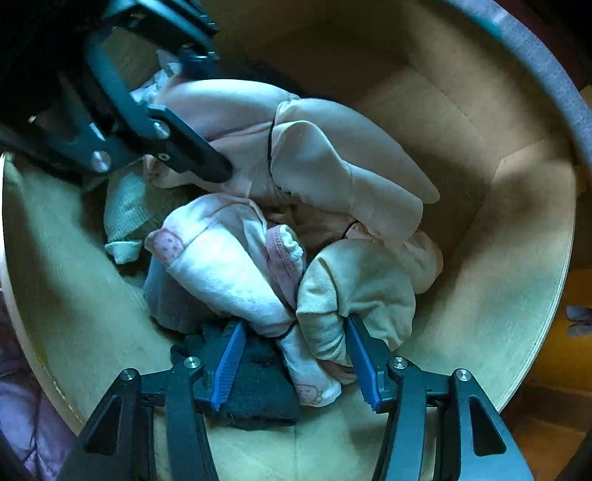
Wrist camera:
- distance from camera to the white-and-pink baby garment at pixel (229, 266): 3.9 in
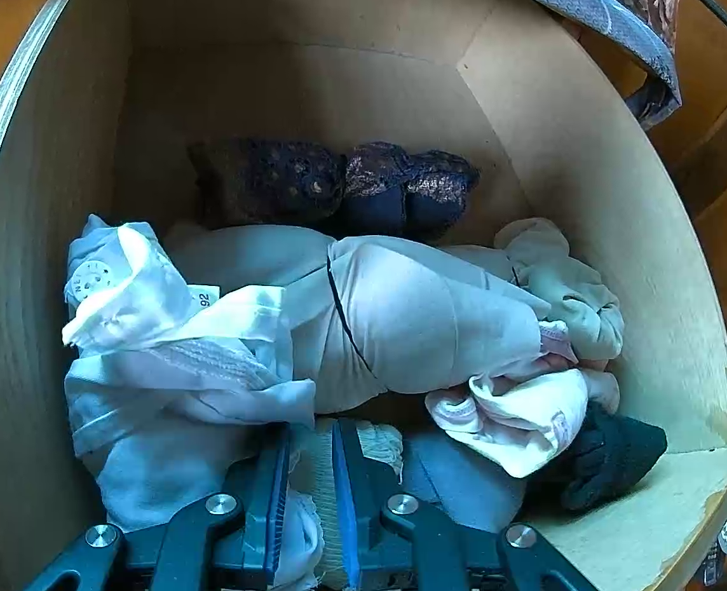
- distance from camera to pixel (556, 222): 9.3 in
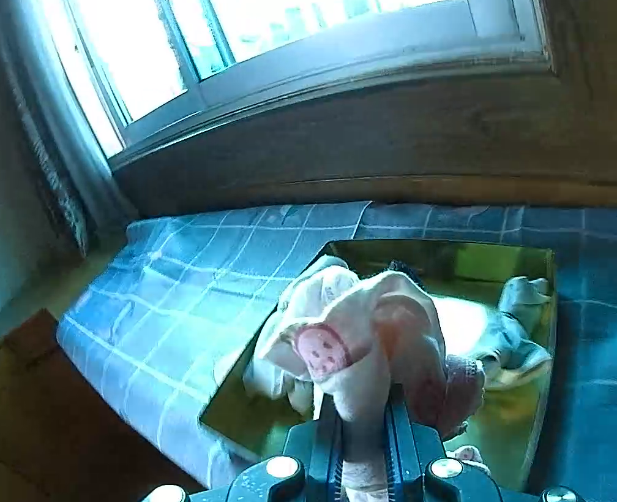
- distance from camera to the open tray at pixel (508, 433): 9.7 in
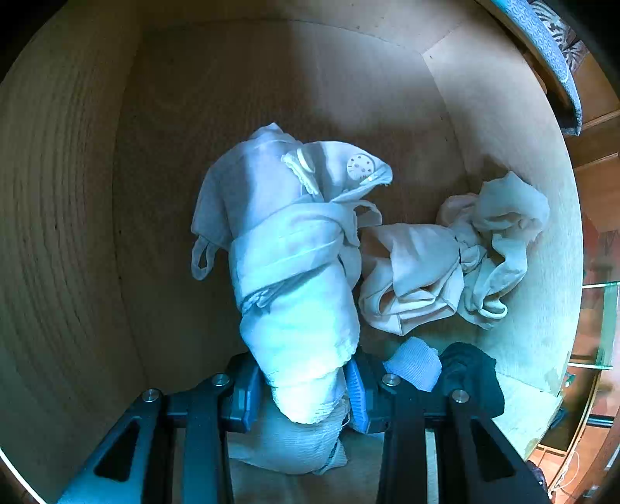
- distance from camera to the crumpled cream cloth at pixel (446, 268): 8.6 in
